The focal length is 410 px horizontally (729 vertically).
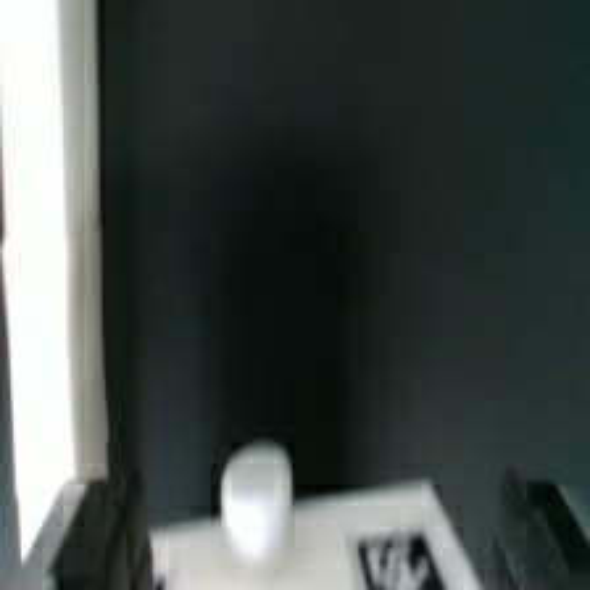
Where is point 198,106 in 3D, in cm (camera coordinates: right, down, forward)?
(-4.1, -4.3, 17.2)

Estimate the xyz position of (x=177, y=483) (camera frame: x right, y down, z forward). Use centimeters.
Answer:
(-5.4, 4.8, 18.6)

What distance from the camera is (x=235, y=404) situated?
0.185 metres

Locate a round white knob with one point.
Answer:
(254,496)

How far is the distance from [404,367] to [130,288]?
12.1 cm

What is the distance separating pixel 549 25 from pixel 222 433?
172 mm

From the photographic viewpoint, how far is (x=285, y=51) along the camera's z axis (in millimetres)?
172

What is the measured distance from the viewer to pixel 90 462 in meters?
0.168

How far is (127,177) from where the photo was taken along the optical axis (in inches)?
6.81

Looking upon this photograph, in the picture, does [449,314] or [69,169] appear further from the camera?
[449,314]

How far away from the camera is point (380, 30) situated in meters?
0.173

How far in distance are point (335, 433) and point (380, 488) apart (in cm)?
2.6

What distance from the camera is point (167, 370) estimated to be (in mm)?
181

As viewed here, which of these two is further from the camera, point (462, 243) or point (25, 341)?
point (462, 243)

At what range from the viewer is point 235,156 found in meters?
0.175

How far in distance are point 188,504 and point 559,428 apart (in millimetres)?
172

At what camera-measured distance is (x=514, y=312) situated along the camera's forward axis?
0.616 feet
